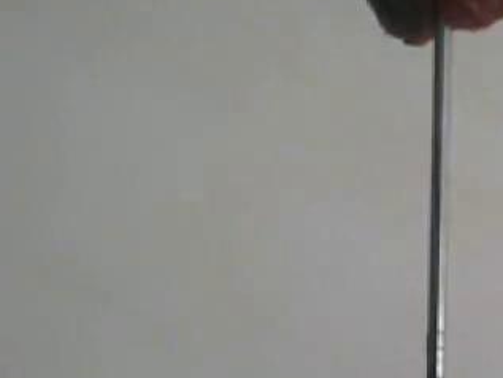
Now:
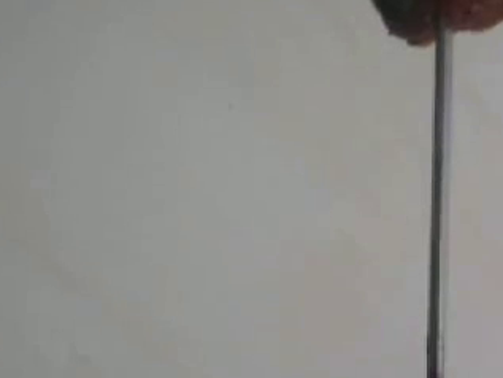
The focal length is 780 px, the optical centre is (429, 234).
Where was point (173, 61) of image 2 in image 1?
[31, 15]
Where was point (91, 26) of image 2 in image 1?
out of view
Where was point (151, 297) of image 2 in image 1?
[76, 241]
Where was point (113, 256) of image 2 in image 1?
[29, 211]
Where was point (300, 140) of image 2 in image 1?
[172, 59]
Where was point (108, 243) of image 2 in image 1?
[21, 201]
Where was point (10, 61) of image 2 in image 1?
out of view
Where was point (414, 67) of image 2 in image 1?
out of view
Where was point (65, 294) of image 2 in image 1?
out of view
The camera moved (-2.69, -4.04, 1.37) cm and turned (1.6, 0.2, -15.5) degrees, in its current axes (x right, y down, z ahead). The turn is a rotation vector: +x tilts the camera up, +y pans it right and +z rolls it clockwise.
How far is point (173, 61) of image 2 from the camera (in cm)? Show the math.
In image 1: (31, 15)
Lens distortion: too large to triangulate
Depth ≈ 23.5 cm
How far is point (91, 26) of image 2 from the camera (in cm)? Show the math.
In image 1: out of view, so can't triangulate
Depth ≈ 23.1 cm
